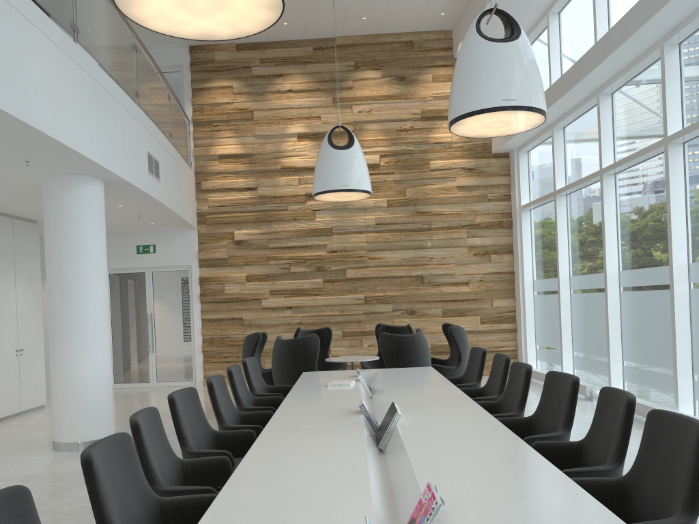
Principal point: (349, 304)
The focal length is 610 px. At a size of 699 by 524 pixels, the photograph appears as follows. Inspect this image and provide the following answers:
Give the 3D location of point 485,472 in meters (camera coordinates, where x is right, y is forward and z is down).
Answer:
(0.61, 2.72, 0.76)

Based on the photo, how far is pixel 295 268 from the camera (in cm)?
1182

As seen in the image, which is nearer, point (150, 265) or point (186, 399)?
point (186, 399)

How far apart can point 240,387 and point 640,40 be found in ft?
18.8

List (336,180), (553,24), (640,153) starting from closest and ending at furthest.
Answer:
(640,153), (336,180), (553,24)

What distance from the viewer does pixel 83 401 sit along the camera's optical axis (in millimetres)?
6758

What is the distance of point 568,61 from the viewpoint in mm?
9504

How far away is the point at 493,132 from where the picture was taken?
5770 millimetres

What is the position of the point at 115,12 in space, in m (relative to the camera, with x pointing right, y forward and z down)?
(-4.04, 10.45, -5.03)

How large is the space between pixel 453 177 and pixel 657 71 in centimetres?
488

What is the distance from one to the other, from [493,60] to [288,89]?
739 centimetres

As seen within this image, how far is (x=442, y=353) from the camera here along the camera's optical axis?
11.7 meters

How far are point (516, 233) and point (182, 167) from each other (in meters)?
6.23

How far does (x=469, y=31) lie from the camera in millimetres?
5391

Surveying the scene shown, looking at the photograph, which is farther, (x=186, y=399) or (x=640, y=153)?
(x=640, y=153)

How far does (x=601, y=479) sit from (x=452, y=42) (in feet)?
34.7

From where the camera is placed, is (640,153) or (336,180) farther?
(336,180)

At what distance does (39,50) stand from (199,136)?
268 inches

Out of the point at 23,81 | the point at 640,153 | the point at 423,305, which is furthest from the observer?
the point at 423,305

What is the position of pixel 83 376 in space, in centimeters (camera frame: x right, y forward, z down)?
(-297, 676, 82)

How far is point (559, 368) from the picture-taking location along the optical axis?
1036cm

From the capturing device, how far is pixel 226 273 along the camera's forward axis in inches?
469

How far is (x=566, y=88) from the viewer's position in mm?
8345
